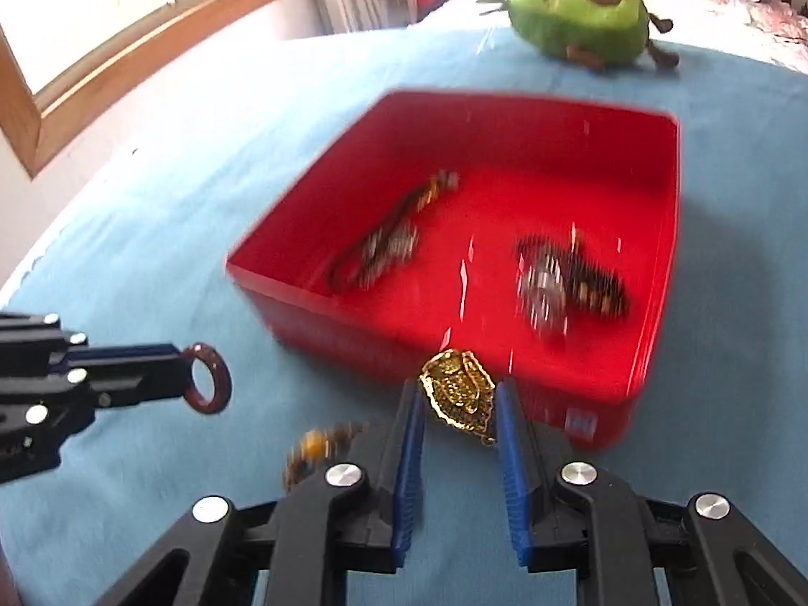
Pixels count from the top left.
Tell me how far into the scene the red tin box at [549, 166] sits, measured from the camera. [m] Somewhere near 0.368 meters.
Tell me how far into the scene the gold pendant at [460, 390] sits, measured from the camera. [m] Somewhere near 0.126 meters.
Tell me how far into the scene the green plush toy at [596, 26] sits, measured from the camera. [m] Somewhere near 0.441 meters.
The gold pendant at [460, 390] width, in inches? 0.7 inches, roughly.
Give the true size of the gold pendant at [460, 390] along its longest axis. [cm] I make the gold pendant at [460, 390] about 2.9 centimeters.
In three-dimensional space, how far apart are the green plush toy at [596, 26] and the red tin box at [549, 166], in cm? approx 22.9 centimeters
